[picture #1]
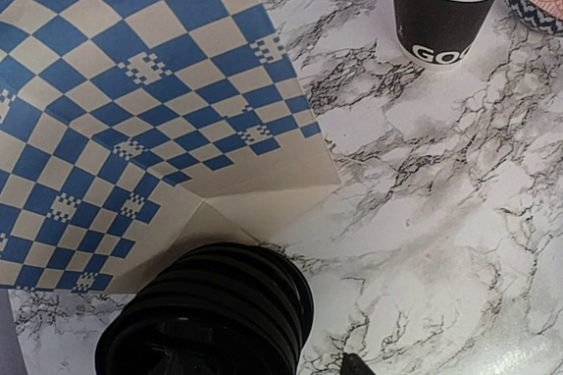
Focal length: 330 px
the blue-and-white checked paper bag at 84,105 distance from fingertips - 10.2 centimetres
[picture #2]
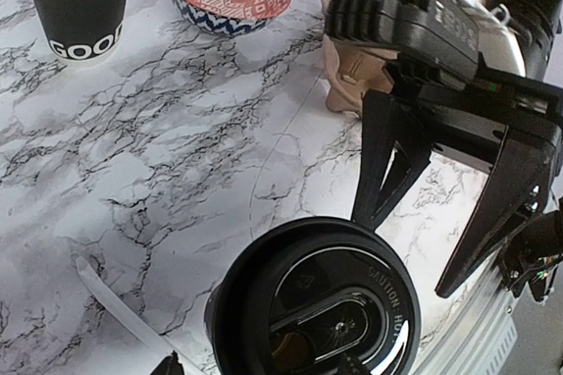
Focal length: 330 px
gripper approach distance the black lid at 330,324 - 2.0 centimetres
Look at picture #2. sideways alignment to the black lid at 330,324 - 2.5 centimetres to the right
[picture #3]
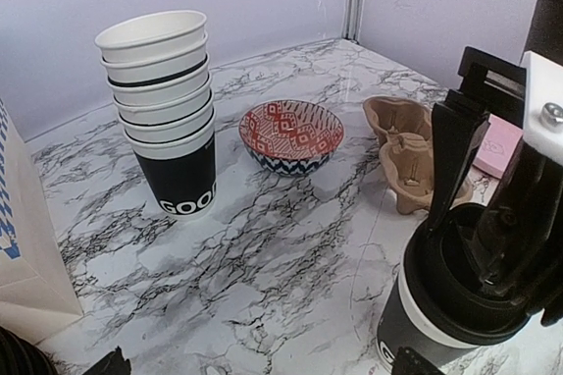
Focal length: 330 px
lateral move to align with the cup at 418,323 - 8.8 centimetres to the right
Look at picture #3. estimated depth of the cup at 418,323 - 16.0 centimetres
